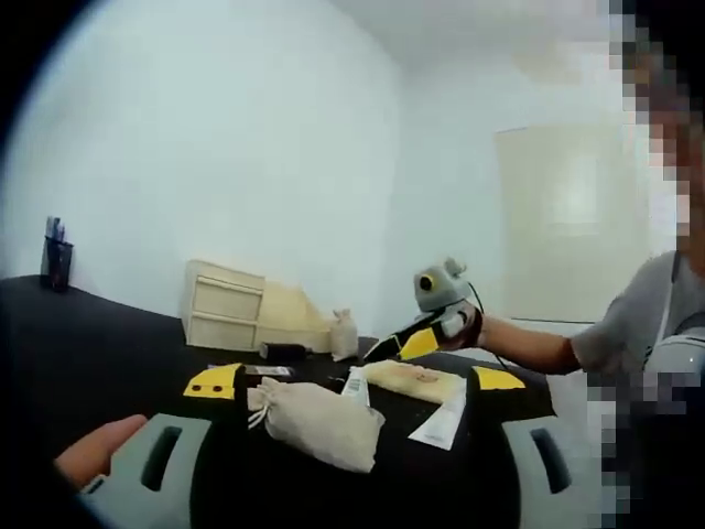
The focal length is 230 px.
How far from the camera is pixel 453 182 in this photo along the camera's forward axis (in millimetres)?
857

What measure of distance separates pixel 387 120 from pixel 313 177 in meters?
0.642

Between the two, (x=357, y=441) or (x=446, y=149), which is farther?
(x=446, y=149)

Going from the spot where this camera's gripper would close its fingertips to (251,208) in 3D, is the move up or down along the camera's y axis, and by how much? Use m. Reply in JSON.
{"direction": "up", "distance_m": 0.207}

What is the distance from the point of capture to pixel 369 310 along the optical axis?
0.963 metres

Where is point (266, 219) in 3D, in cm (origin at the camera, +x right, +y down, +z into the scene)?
(-26.2, -13.0, 63.0)

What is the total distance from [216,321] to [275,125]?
618 mm

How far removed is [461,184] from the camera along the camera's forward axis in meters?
0.831

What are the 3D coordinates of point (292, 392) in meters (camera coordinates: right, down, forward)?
(-0.053, 0.106, 0.167)

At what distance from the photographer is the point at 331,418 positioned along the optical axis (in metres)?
0.147

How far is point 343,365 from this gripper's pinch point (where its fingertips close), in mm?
355

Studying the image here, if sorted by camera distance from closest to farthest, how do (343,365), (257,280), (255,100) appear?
(257,280) → (343,365) → (255,100)

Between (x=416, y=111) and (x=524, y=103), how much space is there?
608mm

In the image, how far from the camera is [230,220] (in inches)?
21.66

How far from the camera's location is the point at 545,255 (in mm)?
564

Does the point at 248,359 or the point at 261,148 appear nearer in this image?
the point at 248,359

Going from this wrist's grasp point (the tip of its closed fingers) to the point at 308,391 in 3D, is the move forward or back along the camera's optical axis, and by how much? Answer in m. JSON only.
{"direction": "forward", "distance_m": 0.048}

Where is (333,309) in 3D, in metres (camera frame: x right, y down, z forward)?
(-0.084, 0.156, 0.820)

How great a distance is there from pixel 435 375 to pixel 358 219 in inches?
26.48

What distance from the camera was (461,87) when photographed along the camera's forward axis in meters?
0.893

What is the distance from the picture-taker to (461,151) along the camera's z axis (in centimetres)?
85.2

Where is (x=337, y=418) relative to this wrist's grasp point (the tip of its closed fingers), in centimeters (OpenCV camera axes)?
(-1.2, 6.5, 2.4)

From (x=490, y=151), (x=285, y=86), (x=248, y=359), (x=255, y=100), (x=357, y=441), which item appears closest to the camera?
(x=357, y=441)

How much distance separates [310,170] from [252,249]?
33.5cm

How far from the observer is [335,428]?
141mm

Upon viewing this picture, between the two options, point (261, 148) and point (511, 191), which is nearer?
point (261, 148)

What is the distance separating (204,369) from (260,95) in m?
0.775
